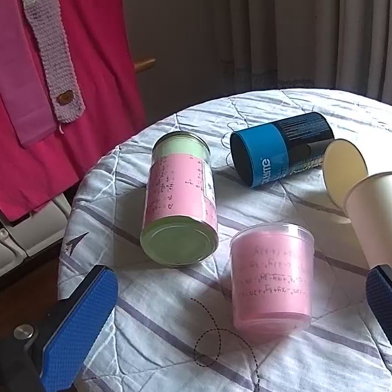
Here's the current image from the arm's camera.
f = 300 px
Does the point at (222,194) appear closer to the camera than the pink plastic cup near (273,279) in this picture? No.
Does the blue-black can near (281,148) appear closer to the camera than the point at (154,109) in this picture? Yes.
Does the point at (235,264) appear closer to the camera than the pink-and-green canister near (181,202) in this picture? Yes.
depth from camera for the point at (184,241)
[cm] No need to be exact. Depth: 25 cm.
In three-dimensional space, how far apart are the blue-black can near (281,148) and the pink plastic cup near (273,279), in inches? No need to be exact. I get 6 in.
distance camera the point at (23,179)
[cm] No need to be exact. The depth is 96 cm.
